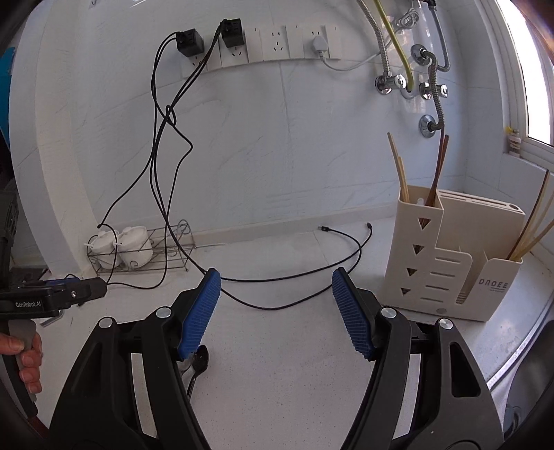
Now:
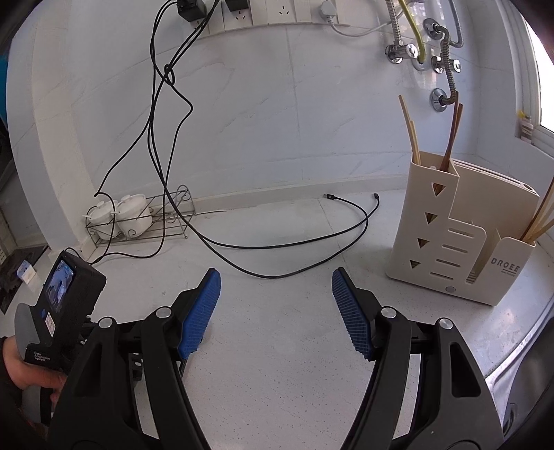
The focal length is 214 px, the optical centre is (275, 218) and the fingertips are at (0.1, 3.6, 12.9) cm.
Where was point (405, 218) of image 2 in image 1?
[394, 250]
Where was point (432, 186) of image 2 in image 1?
[418, 220]
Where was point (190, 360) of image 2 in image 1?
[197, 384]
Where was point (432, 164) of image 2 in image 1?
[420, 196]
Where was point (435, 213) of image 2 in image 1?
[422, 245]
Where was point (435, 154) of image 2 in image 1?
[423, 187]
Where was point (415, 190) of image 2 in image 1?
[403, 224]
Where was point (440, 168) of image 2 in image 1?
[426, 201]
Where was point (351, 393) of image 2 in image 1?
[350, 410]
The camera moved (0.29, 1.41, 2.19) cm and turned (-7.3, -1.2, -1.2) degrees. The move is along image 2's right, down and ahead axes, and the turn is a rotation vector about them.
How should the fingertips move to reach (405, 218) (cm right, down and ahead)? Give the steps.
Same point in image 1: (394, 250)
Lens distortion: too large to triangulate
Depth ≈ 21.6 cm
Right of the camera ≈ 15.2 cm
Down from the camera ≈ 0.0 cm
From the fingertips = (right, down, depth) - fingertips = (15.2, 0.0, 21.6) - (0.1, 3.6, 12.9) = (15.1, -3.6, 8.7) cm
Between the fingers? no
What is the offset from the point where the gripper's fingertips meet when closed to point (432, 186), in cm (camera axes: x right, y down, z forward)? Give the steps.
Same point in image 1: (418, 220)
Lens distortion: too large to triangulate
Depth ≈ 17.7 cm
Right of the camera ≈ 16.5 cm
Down from the camera ≈ -3.4 cm
From the fingertips = (right, down, depth) - fingertips = (16.5, -3.4, 17.7) - (0.1, 3.6, 12.9) = (16.4, -7.0, 4.8) cm
Between the fingers? no
